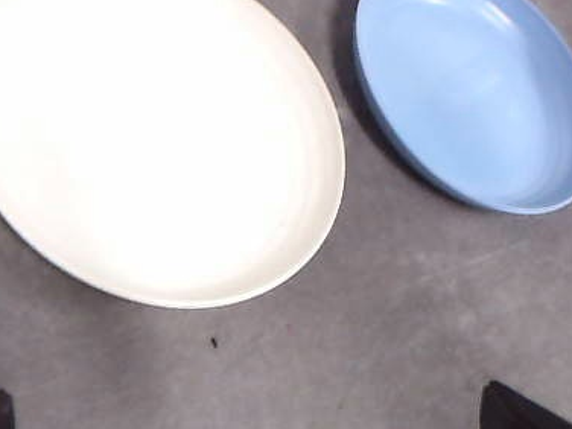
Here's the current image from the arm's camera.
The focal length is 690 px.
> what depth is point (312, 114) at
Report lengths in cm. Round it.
41 cm
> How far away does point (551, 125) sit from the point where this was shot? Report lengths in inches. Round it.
20 in
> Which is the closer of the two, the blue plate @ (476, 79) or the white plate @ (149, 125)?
The white plate
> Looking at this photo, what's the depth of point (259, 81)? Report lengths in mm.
409 mm
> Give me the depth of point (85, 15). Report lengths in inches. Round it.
15 in
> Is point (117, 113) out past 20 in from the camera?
No
